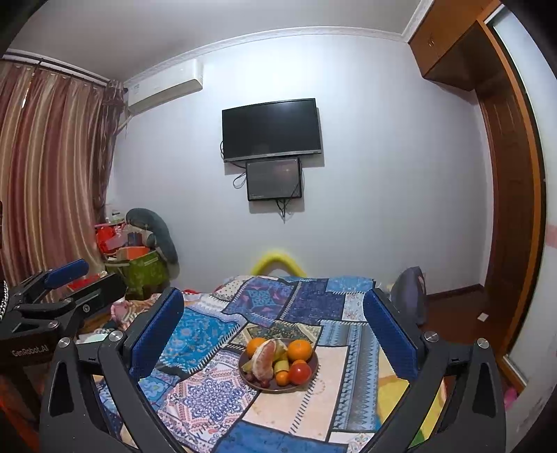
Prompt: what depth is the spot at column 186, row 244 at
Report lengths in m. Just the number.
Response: 1.76

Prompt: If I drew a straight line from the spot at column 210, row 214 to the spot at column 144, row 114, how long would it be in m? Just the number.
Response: 1.30

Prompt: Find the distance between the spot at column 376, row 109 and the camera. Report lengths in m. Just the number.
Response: 1.34

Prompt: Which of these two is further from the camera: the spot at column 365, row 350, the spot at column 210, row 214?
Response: spot at column 210, row 214

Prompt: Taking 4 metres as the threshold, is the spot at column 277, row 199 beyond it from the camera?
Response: No.

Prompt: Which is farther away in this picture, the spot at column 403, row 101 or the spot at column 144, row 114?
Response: spot at column 144, row 114

